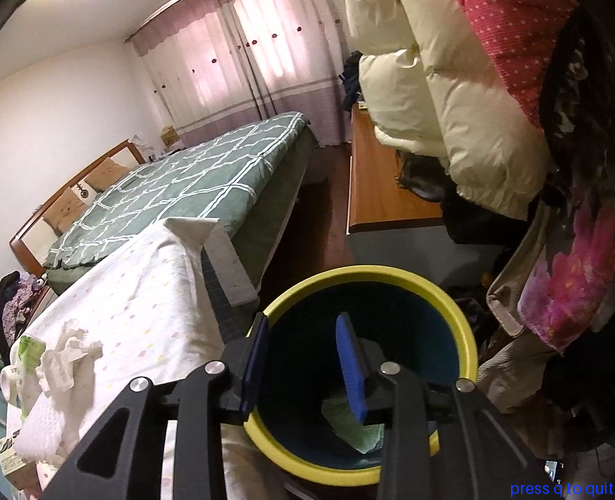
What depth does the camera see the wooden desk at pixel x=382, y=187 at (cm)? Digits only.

66.9

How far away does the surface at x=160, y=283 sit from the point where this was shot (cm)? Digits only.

29.5

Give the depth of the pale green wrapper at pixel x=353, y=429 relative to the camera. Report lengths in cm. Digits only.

33.0

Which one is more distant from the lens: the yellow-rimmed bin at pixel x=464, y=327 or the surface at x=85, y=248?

surface at x=85, y=248

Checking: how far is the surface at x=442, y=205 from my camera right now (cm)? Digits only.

34.6

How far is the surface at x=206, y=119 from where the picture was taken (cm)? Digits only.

271.1

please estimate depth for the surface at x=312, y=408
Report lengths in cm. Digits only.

34.1

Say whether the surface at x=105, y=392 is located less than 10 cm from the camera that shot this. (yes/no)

No

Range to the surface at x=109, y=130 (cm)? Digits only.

204.9

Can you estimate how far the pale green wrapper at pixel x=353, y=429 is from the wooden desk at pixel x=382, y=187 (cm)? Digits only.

59.1

